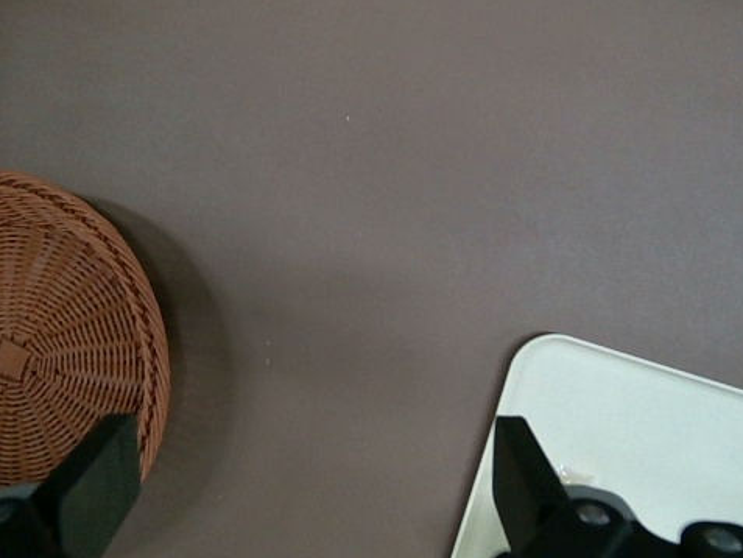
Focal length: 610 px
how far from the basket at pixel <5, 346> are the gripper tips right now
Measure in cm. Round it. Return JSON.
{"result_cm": 41}

